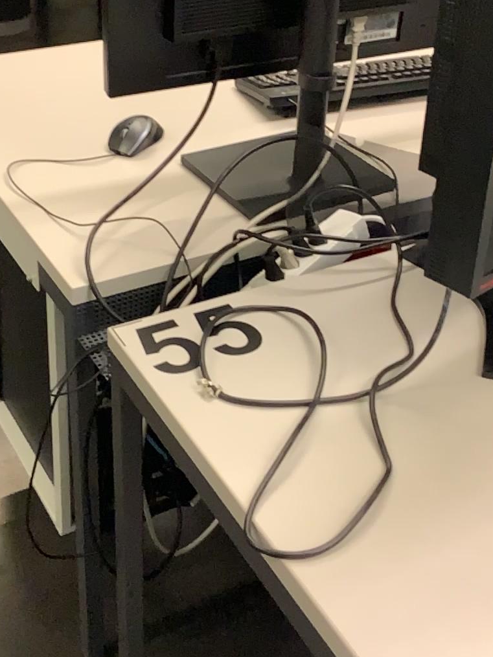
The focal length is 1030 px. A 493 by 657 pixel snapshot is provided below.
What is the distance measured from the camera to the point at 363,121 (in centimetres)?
174

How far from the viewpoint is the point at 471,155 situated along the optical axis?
0.95 meters

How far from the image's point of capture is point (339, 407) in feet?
3.67

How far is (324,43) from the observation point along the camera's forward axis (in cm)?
138

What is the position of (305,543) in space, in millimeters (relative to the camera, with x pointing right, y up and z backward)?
(54, -196, -965)

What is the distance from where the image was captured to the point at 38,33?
10.5 feet

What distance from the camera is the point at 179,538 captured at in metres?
1.63

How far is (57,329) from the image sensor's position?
4.95 ft

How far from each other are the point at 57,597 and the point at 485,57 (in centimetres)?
126

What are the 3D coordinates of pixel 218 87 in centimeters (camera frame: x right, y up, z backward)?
(-5, 43, -183)

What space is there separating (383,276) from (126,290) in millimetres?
331

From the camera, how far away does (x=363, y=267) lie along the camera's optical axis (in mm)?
1358

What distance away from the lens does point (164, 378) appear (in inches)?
45.0

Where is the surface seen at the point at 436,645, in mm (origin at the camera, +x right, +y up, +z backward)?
(156, -258, -872)
